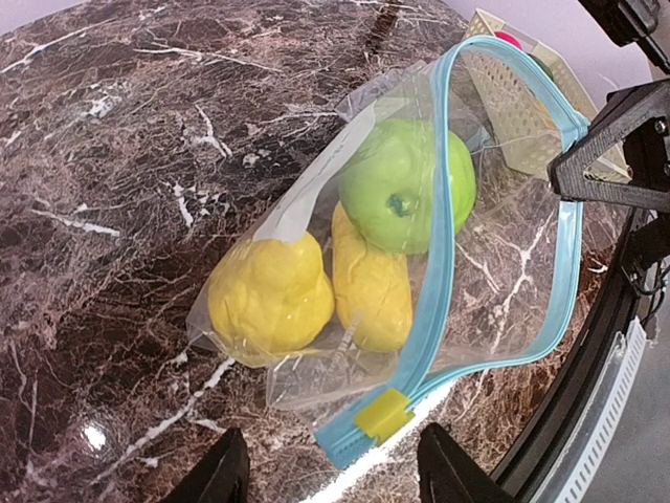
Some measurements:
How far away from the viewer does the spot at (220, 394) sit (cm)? 21.0
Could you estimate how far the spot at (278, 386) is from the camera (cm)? 22.0
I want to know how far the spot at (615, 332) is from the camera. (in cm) 34.4
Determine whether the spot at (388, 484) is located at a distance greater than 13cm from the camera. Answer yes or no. yes
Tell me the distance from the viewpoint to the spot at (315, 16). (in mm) 427
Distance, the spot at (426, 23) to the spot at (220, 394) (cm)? 62.9
